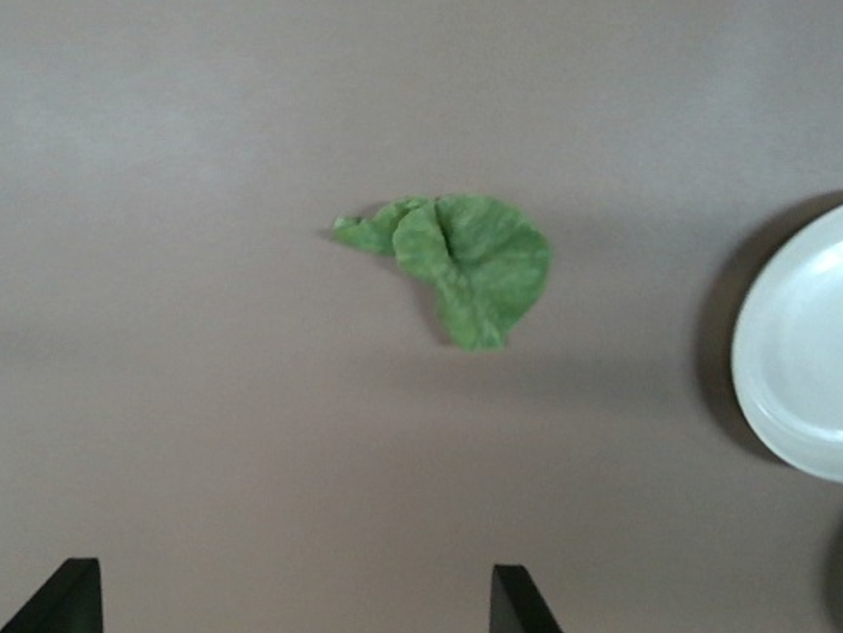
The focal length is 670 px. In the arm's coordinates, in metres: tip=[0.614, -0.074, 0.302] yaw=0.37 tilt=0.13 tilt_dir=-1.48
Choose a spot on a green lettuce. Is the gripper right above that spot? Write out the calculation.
Green lettuce: at (476, 248)
Spot straight below the gripper: (339, 341)
Gap right in the image ≈ 0.091 m
Gap up in the image ≈ 0.064 m
Image right, in the arm's axes = (cos(yaw), sin(yaw)) = (cos(0.37), sin(0.37)) = (0.932, 0.362)
Image up, in the arm's axes = (-sin(yaw), cos(yaw)) = (-0.362, 0.932)
Move = gap right · image right + gap up · image up = 0.091 · (0.932, 0.362) + 0.064 · (-0.362, 0.932) = (0.062, 0.093) m
Goal = tip + move = (0.614, -0.074) + (0.062, 0.093) = (0.676, 0.019) m
Distance to move = √(0.062² + 0.093²) = 0.112 m
Lined up (within 0.02 m)? 0.112 ≥ 0.02, so no
